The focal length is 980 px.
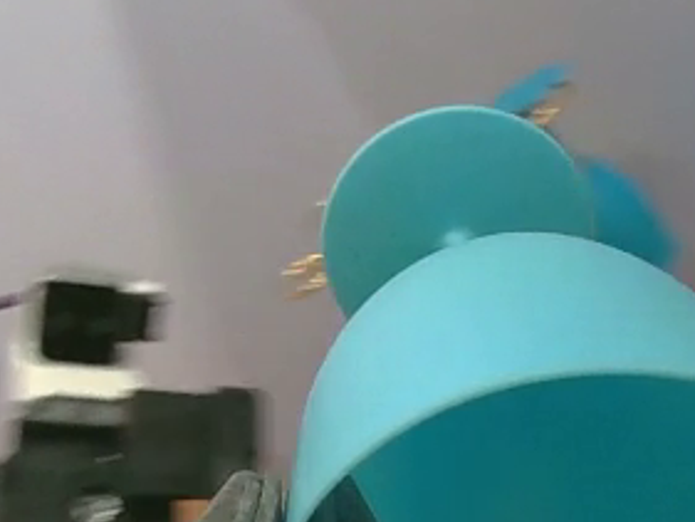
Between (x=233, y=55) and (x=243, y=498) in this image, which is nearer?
(x=243, y=498)

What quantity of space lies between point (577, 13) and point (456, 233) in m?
0.605

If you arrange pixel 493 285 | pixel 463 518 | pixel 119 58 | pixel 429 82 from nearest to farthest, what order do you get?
pixel 493 285
pixel 463 518
pixel 119 58
pixel 429 82

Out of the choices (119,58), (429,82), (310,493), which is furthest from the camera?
(429,82)

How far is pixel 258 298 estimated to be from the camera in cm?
96.9

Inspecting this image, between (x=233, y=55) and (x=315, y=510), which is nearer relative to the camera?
(x=315, y=510)

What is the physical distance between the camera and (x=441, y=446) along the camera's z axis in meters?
0.176

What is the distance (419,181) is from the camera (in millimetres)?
256

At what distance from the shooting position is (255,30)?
3.209 feet

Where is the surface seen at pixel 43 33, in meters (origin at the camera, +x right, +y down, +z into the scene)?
(-0.266, -0.197, 0.876)

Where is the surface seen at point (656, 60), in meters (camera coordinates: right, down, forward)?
(0.241, -0.154, 0.782)

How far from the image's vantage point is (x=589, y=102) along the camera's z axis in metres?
0.855

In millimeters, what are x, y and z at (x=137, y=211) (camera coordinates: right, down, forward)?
(-195, -44, 910)

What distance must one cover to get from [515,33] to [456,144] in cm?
64.9

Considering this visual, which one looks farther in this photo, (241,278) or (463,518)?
(241,278)

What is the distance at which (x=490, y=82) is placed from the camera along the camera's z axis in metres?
0.929

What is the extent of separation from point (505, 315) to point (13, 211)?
2.613 feet

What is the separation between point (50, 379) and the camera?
41.5 cm

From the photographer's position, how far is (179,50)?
0.938 meters

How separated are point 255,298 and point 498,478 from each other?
2.634ft

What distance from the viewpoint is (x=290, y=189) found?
0.991 meters

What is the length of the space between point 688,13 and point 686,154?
122 mm

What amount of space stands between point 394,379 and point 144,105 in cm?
83.8
